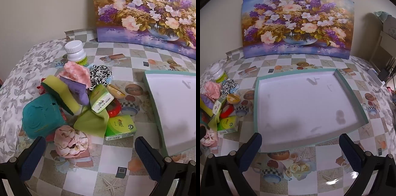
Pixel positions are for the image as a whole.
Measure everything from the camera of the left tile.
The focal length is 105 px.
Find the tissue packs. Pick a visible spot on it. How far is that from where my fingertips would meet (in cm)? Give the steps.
Where the fingertips would meet: pixel (89, 134), depth ≈ 13.1 cm
Tissue packs: pixel (102, 99), depth ≈ 20.2 cm
Ahead = object depth − fingertip depth = 20.2 − 13.1 = 7.1 cm
Right of the fingertips ≈ 2.5 cm
Down from the fingertips ≈ -5.0 cm
Distance = √(ahead² + right² + down²) = √(7.1² + 2.5² + (-5.0)²) = 9.0 cm
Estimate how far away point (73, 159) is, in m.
0.212
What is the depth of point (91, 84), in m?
0.261
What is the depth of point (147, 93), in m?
0.258
